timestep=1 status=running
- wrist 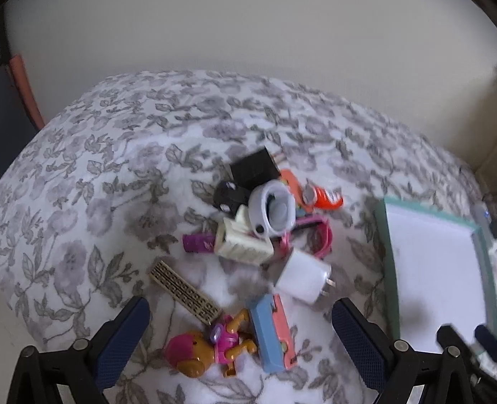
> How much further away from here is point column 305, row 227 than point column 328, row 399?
11.2 centimeters behind.
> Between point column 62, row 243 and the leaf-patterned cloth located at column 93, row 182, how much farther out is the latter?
By about 6.4 centimeters.
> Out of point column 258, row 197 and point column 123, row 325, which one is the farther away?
It would be point column 258, row 197.
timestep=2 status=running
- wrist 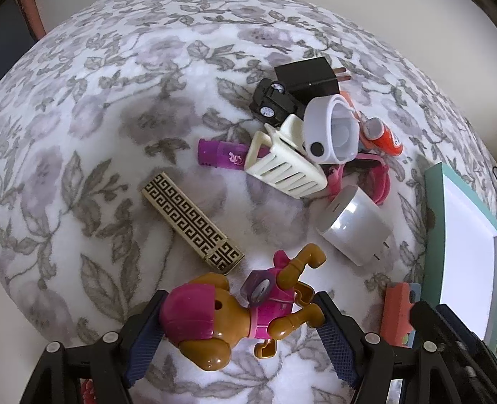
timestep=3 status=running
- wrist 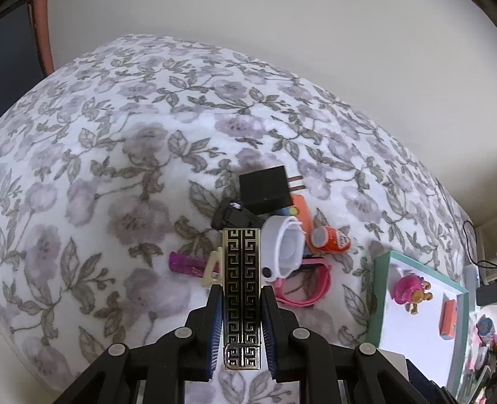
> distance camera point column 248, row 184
22.6 centimeters or so.
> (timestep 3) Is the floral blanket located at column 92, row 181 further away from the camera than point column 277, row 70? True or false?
False
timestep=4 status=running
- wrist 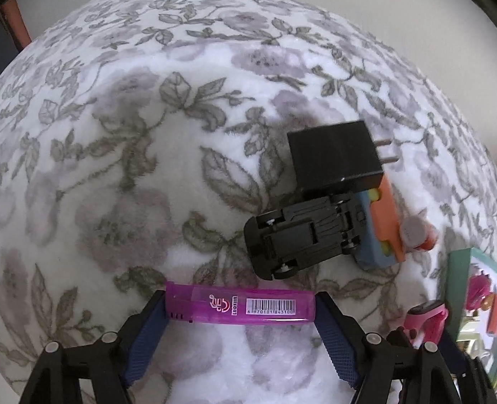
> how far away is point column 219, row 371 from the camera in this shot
Looks like 10.1 centimeters.
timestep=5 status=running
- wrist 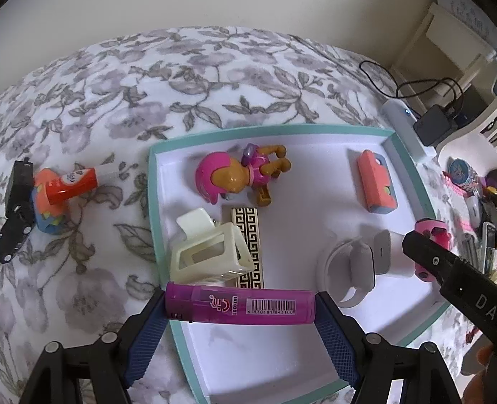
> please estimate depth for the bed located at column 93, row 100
Looks like 21.9 centimeters.
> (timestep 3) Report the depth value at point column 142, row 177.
I'd say 23.3 centimeters.
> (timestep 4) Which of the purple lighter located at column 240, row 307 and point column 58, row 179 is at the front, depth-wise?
the purple lighter located at column 240, row 307
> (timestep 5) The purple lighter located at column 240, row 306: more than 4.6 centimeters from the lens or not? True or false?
True
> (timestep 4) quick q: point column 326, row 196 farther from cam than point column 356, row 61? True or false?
False
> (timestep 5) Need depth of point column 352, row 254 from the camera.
It's roughly 17.5 centimeters from the lens.
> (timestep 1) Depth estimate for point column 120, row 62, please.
Maybe 56.4 centimeters.
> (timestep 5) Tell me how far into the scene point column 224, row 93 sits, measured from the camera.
Depth: 24.2 centimeters.
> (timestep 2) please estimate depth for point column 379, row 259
I'd say 15.9 centimeters.
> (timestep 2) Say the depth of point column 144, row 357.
It's roughly 6.5 centimeters from the lens.
